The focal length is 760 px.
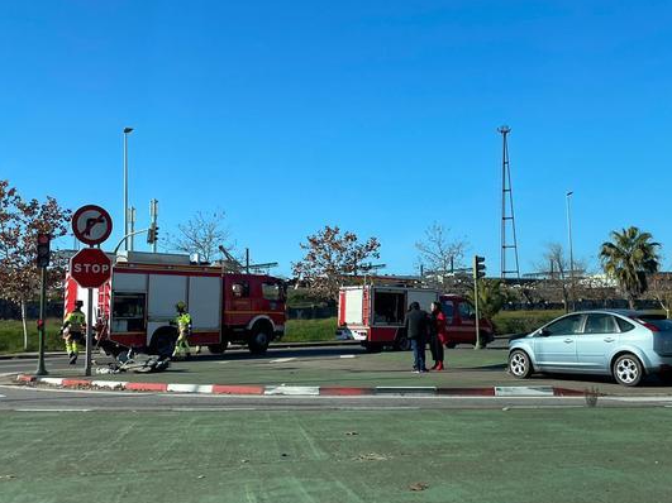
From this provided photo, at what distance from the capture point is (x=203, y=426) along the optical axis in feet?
30.7

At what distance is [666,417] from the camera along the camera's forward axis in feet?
31.3

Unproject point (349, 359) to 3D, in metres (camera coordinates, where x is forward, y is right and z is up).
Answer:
(23.46, 0.45, -3.33)

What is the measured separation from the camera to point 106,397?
14.0 metres

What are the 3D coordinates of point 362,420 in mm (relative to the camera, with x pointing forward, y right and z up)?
(9694, 347, -2150)

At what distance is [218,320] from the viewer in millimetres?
26521

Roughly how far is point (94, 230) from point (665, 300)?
48.0m

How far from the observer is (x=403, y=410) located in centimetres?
1080

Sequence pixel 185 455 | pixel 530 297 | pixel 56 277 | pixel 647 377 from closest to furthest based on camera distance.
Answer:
pixel 185 455 → pixel 647 377 → pixel 56 277 → pixel 530 297

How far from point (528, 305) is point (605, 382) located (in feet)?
156

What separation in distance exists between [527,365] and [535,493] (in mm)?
10523

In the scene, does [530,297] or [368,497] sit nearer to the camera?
[368,497]

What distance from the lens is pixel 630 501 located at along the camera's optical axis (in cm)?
544

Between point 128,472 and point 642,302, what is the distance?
214ft

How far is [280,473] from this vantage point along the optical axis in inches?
259

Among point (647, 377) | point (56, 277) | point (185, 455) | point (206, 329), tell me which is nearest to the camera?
point (185, 455)

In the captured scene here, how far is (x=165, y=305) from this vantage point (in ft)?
81.2

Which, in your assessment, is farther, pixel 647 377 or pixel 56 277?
pixel 56 277

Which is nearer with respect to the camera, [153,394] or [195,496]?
[195,496]

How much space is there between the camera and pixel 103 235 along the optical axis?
17034mm

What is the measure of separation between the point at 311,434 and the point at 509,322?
39.8 metres

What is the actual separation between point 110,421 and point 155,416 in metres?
0.65

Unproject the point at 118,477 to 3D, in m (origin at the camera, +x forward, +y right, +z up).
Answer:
(6.64, -1.82, -1.91)
